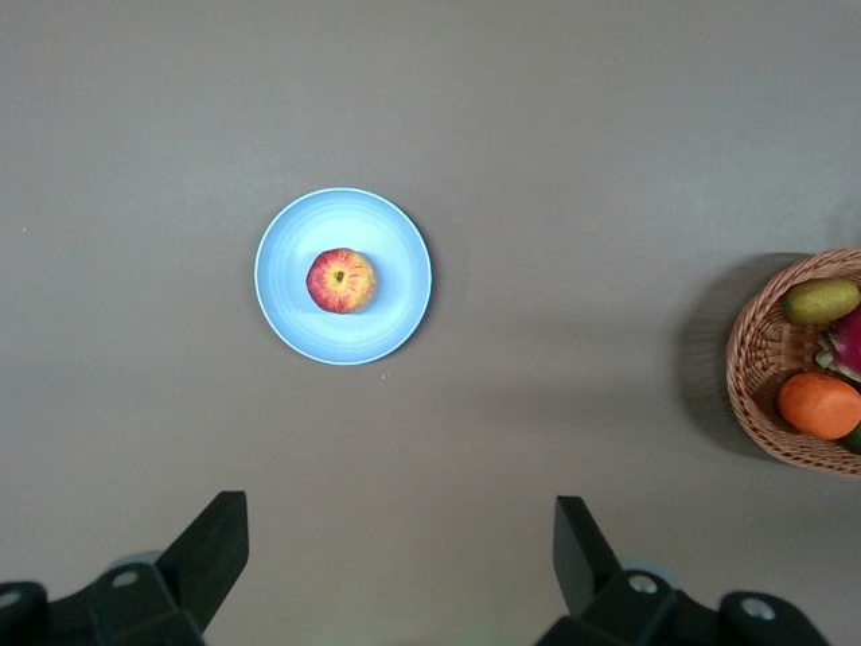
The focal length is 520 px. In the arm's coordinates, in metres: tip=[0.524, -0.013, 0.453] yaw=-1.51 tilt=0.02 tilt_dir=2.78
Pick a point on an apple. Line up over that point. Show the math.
Apple: at (339, 281)
Going straight down, the gripper lands at: (430, 338)
Offset right in the image ≈ -0.092 m
Offset up in the image ≈ 0.071 m
Image right, in the arm's axes = (cos(yaw), sin(yaw)) = (cos(-1.51), sin(-1.51)) = (0.061, -0.998)
Image up, in the arm's axes = (-sin(yaw), cos(yaw)) = (0.998, 0.061)
Move = offset right × image right + offset up × image up = -0.092 × (0.061, -0.998) + 0.071 × (0.998, 0.061) = (0.065, 0.096) m
Goal = tip + move = (0.524, -0.013) + (0.065, 0.096) = (0.589, 0.083) m
Length of the move = √(0.065² + 0.096²) = 0.116 m
Lined up already (within 0.02 m)? 0.116 ≥ 0.02, so no
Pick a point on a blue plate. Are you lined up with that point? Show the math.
Blue plate: at (397, 316)
Going straight down, the gripper lands at: (430, 338)
Offset right in the image ≈ -0.037 m
Offset up in the image ≈ 0.028 m
Image right, in the arm's axes = (cos(yaw), sin(yaw)) = (cos(-1.51), sin(-1.51)) = (0.061, -0.998)
Image up, in the arm's axes = (-sin(yaw), cos(yaw)) = (0.998, 0.061)
Move = offset right × image right + offset up × image up = -0.037 × (0.061, -0.998) + 0.028 × (0.998, 0.061) = (0.026, 0.039) m
Goal = tip + move = (0.524, -0.013) + (0.026, 0.039) = (0.550, 0.026) m
Length of the move = √(0.026² + 0.039²) = 0.047 m
Lined up (within 0.02 m)? 0.047 ≥ 0.02, so no
